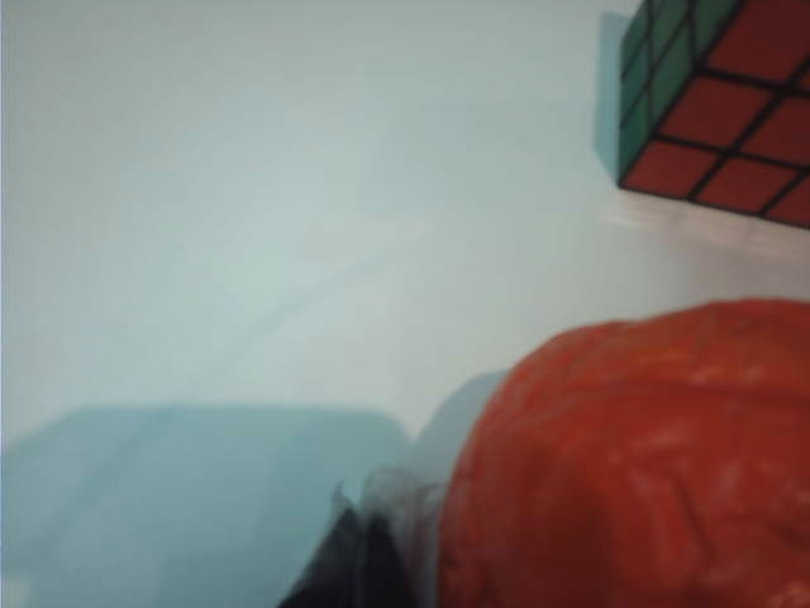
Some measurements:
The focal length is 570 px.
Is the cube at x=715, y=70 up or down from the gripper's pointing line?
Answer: Up
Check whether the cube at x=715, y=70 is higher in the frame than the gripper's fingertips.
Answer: Yes
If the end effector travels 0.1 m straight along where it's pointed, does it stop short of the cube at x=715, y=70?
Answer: No
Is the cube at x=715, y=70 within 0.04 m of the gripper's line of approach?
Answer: No
